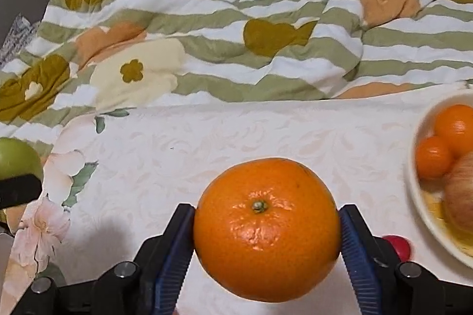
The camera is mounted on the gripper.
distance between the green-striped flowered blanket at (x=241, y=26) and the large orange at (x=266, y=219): 68.3 centimeters
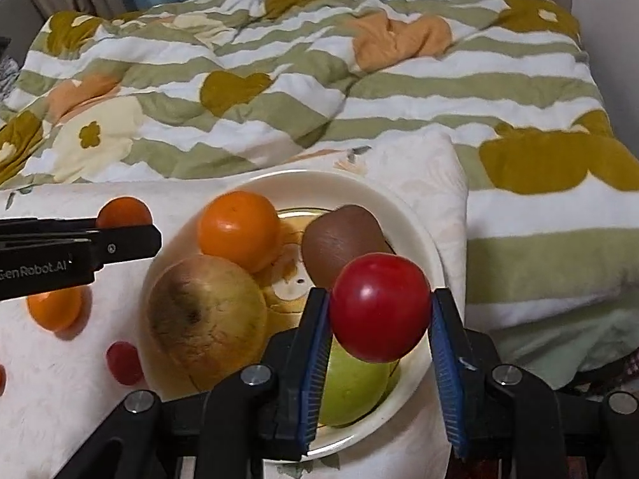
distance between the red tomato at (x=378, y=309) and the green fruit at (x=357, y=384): 8.9 centimeters
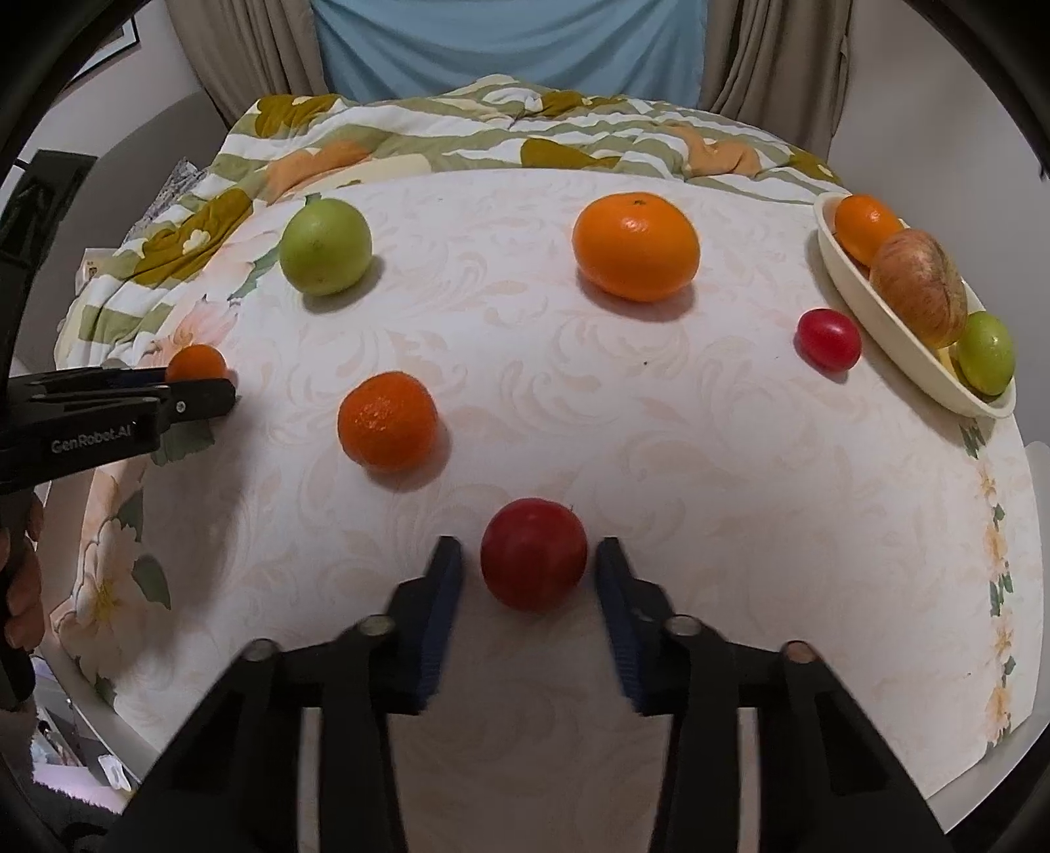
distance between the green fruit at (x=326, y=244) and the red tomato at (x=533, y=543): 16.6 centimeters
